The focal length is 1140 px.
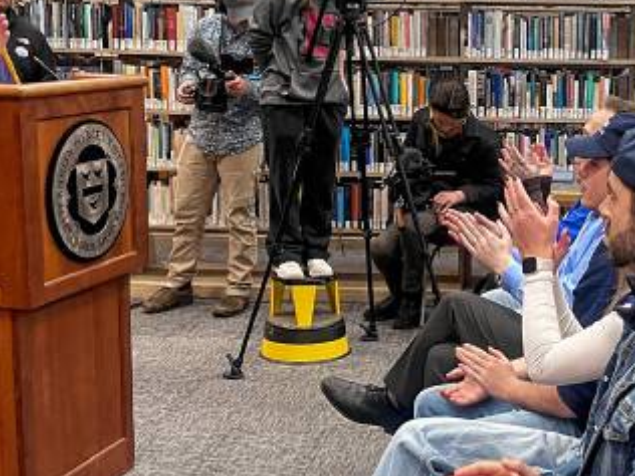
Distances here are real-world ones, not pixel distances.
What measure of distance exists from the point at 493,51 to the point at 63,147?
3397 mm

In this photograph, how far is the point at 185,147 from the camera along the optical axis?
5808mm

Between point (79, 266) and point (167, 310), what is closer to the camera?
point (79, 266)

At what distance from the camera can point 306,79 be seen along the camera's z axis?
200 inches

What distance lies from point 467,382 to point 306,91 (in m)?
2.62

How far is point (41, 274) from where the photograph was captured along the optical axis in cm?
307

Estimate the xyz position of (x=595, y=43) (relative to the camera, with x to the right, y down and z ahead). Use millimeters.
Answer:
(1479, -1043, 5929)

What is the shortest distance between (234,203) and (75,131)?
253cm

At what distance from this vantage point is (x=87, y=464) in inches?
136

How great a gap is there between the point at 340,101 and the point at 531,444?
2.99m

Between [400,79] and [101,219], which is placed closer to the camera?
[101,219]

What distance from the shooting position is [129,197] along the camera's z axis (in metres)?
3.55

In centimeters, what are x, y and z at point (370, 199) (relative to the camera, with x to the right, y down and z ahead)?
(30, -21, 628)

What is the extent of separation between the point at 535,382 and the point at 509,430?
0.13 metres

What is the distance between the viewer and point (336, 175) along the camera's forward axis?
19.4ft

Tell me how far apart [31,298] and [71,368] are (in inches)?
13.8

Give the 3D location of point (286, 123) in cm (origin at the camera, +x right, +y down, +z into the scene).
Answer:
(-13, -51, 519)

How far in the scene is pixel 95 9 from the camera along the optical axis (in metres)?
6.40

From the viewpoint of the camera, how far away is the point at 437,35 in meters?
6.11

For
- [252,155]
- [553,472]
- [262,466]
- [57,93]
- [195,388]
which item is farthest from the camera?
[252,155]

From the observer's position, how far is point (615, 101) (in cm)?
321

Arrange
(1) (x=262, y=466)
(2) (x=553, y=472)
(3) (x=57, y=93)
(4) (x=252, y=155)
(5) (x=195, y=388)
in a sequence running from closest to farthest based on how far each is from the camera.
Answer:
(2) (x=553, y=472) → (3) (x=57, y=93) → (1) (x=262, y=466) → (5) (x=195, y=388) → (4) (x=252, y=155)

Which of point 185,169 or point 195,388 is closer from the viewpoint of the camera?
point 195,388
